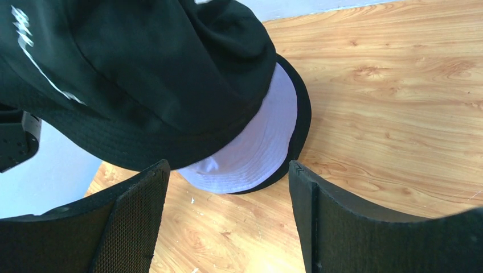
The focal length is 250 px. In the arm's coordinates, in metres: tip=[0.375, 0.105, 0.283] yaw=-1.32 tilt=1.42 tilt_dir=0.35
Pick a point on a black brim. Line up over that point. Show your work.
Black brim: pixel (304, 107)
Going straight down, the gripper lands at: (337, 229)
Gap right in the image: about 0.005 m (measured parallel to the ground, though from here the point appears left of the landing spot)
Gap up in the image: about 0.157 m
Image right, in the arm's axes = (cos(yaw), sin(yaw)) = (cos(-1.32), sin(-1.32)) = (0.248, -0.969)
Image up, in the arm's axes = (-sin(yaw), cos(yaw)) = (0.969, 0.248)
Move = gap right * image right + gap up * image up = 0.005 * (0.248, -0.969) + 0.157 * (0.969, 0.248) = (0.153, 0.034) m
New position = tip + move = (0.375, 0.105) + (0.153, 0.034) = (0.528, 0.139) m
Distance to move = sqrt(0.153^2 + 0.034^2) = 0.157 m
Lined up already (within 0.02 m)? 0.157 >= 0.02, so no
